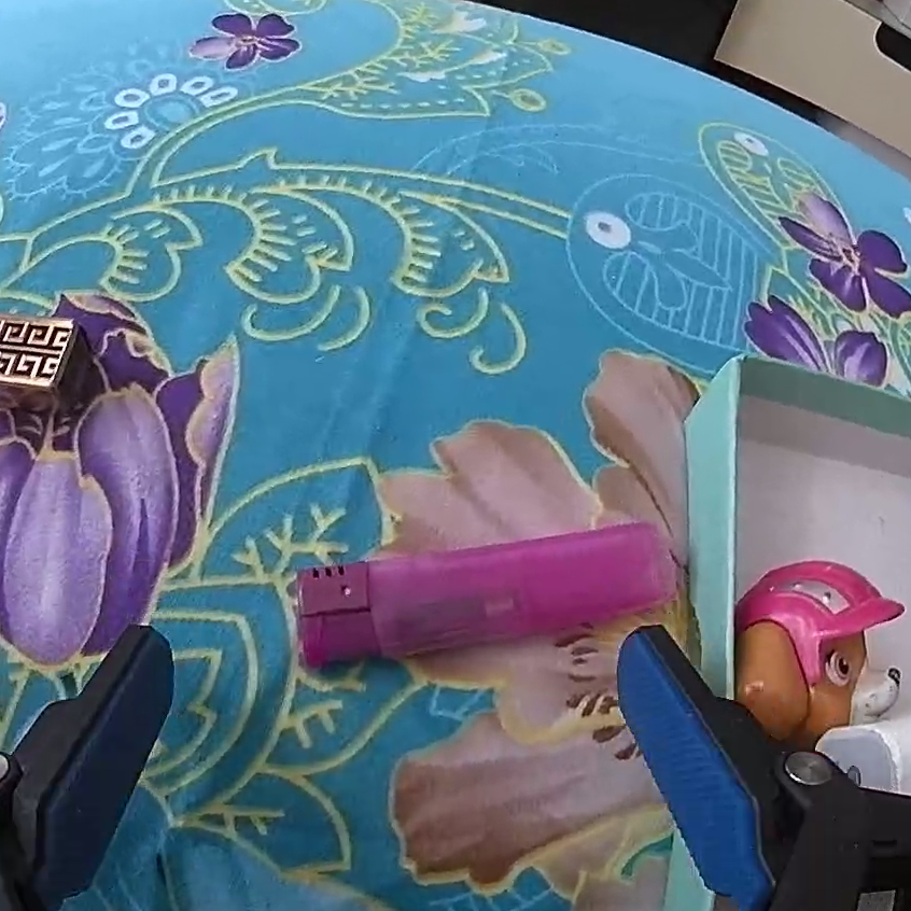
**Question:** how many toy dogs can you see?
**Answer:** there's just one toy dog.

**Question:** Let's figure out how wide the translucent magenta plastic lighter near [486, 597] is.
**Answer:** 2 cm.

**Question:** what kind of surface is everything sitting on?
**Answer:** it's all on a blue cloth with a floral pattern.

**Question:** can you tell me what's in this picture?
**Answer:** a pink see-through lighter lies on a blue floral cloth between two gripper fingers, with a toy dog in a pink helmet inside a mint-green box on the right and a small patterned metallic object on the left.

